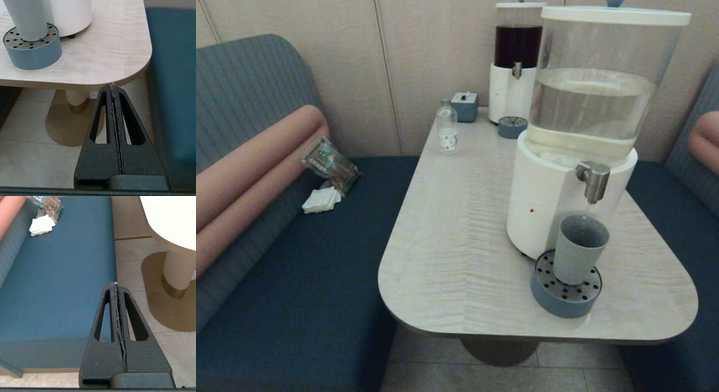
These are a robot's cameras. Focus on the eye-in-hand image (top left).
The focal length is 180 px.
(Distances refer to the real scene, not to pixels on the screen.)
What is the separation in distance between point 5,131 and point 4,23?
807 mm

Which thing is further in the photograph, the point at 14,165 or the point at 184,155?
the point at 14,165

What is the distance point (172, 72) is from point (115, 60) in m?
0.513

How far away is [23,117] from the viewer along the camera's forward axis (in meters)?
1.193

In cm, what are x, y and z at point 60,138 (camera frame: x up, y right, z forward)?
(-25.1, -23.5, 108.1)

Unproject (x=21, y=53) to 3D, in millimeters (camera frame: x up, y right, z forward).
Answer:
(90, -154, 351)

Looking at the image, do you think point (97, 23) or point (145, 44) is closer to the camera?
point (145, 44)

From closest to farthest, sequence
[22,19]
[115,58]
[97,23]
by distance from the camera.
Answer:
[22,19], [115,58], [97,23]

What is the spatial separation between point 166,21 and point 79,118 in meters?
0.843

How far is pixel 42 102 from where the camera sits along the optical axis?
1.277 meters

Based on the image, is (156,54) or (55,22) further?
(156,54)

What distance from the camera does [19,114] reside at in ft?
3.977

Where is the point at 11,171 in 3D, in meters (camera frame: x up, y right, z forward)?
(-0.407, -0.480, 0.958)

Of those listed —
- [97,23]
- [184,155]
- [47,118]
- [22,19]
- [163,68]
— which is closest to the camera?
[22,19]

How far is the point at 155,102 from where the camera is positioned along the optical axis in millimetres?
826

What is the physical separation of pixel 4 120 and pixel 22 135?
166mm

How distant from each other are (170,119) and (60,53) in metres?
0.471

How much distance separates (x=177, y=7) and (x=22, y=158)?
4.718 ft

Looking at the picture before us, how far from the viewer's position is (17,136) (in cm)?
109.7

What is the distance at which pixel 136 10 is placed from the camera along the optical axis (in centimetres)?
55.4

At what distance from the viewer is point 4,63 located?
0.397 meters

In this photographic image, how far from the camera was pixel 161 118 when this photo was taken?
713 mm

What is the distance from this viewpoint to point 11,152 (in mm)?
1028
